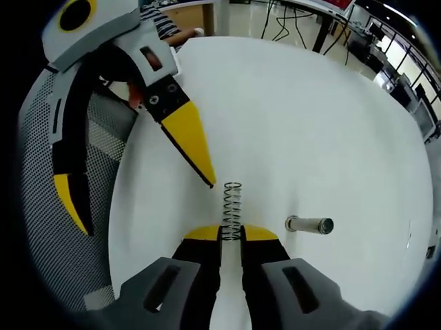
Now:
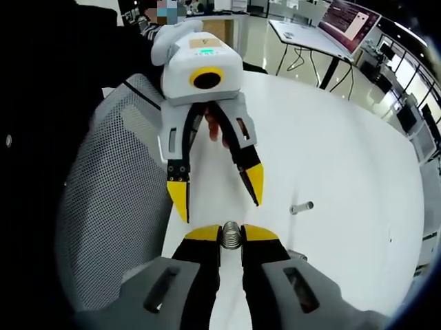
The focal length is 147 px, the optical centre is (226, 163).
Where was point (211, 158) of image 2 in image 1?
[151, 143]
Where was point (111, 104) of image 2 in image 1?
moved
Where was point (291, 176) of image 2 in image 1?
[284, 159]
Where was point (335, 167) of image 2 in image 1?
[348, 142]
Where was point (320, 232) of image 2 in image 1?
[333, 248]
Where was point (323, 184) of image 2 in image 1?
[335, 169]
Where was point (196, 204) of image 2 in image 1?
[131, 215]
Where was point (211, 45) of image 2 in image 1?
moved
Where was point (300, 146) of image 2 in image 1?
[292, 112]
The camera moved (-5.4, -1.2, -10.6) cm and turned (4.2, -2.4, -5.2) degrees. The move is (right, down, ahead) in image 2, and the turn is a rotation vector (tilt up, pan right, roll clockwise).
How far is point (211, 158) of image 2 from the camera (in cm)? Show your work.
Match in image 1: (151, 143)
Lens distortion: too large to triangulate
Depth by eye ≈ 27.1 cm
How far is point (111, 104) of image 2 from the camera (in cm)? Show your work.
Match in image 1: it moved, so can't triangulate
Depth by eye ≈ 14.3 cm
